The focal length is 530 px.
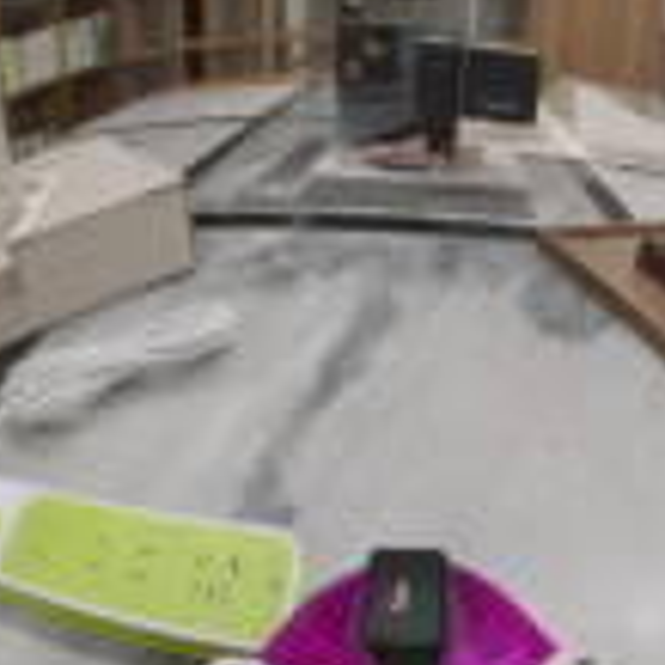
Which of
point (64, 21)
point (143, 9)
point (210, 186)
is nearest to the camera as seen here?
point (210, 186)

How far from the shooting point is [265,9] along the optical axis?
314.1 centimetres

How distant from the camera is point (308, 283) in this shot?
46.5cm

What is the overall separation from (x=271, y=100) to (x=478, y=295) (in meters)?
1.057

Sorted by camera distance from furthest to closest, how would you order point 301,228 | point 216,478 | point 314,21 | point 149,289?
1. point 314,21
2. point 301,228
3. point 149,289
4. point 216,478

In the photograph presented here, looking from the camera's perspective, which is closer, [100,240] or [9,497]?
[9,497]

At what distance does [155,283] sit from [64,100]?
2.367 m

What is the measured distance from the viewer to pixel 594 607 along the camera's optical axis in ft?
0.666

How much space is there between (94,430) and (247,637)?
0.194 metres

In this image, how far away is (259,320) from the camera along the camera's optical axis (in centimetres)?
42.0

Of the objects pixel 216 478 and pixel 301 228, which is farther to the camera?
pixel 301 228

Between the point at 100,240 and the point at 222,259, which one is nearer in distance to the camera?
the point at 100,240

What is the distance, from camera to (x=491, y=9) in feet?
17.592

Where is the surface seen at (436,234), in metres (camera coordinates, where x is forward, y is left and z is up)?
(0.547, -0.107, 0.103)

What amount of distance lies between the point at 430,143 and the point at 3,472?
71.5 cm

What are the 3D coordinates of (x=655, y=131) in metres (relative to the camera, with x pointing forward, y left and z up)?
(0.909, -0.660, 0.435)

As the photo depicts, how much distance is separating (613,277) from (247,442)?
0.368 metres

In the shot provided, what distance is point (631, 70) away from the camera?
2.189 metres

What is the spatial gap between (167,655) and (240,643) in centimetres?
4.9

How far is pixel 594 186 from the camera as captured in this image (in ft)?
2.350

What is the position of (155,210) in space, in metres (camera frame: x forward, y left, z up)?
(0.442, 0.156, 0.107)

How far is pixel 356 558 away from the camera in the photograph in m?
0.240

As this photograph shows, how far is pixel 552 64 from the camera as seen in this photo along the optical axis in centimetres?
225.6
